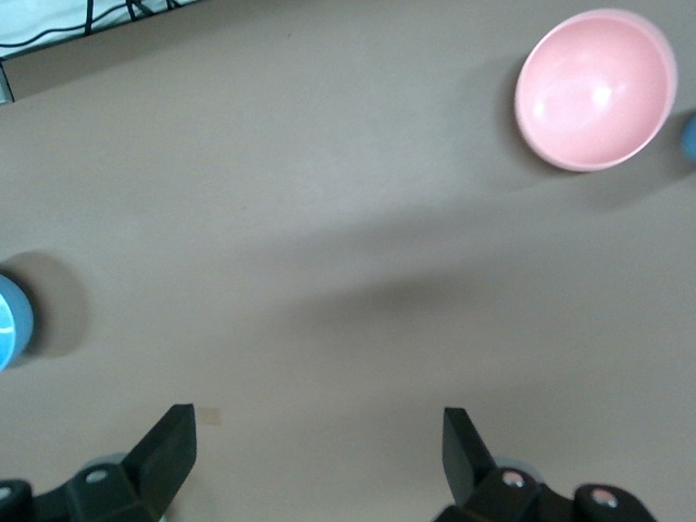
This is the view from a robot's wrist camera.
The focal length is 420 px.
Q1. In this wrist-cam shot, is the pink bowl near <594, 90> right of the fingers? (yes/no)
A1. yes

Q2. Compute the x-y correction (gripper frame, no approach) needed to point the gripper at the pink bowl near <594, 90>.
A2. right: 25.3 centimetres and up: 19.9 centimetres

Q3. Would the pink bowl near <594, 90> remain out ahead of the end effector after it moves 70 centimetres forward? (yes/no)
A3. no

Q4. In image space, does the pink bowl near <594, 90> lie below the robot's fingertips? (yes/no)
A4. no

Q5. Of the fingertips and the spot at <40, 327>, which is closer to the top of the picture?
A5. the spot at <40, 327>

